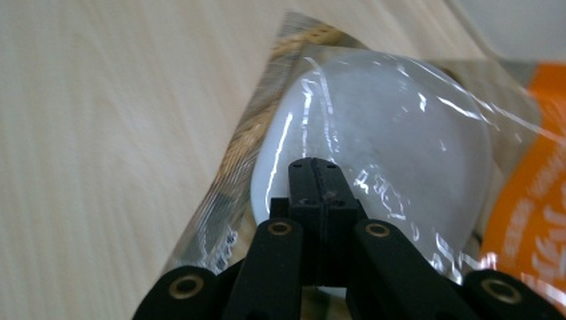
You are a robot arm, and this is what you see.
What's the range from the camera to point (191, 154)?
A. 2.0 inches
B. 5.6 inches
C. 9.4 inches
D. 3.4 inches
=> B
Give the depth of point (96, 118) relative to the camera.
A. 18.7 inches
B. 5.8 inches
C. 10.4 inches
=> B
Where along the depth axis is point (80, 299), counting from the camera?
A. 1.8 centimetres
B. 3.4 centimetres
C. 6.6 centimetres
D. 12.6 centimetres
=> D
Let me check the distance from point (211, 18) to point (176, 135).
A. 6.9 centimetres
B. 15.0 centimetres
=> A
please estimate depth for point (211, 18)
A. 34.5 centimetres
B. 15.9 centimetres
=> B
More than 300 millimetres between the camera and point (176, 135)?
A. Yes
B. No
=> B
